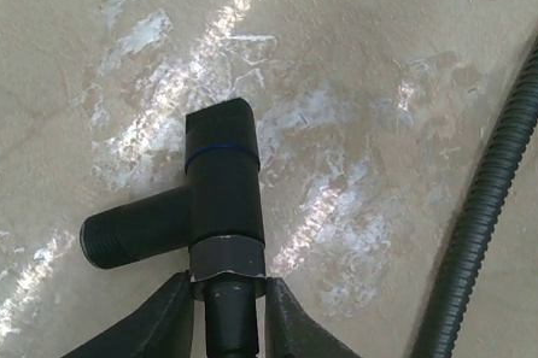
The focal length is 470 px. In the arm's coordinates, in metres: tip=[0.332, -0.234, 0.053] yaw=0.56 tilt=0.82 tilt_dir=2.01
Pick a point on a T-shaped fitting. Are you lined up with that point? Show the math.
T-shaped fitting: pixel (222, 199)
Going straight down, the gripper lands at: (227, 286)
Gap right in the image ≈ -0.002 m
Gap up in the image ≈ 0.027 m
Image right, in the arm's axes = (cos(yaw), sin(yaw)) = (cos(0.56), sin(0.56)) = (0.847, 0.531)
Image up, in the arm's axes = (-sin(yaw), cos(yaw)) = (-0.531, 0.847)
Move = gap right × image right + gap up × image up = -0.002 × (0.847, 0.531) + 0.027 × (-0.531, 0.847) = (-0.016, 0.022) m
Goal = tip + move = (0.332, -0.234) + (-0.016, 0.022) = (0.316, -0.212) m
Length of the move = √((-0.016)² + 0.022²) = 0.027 m
Lined up (within 0.02 m)? 0.027 ≥ 0.02, so no
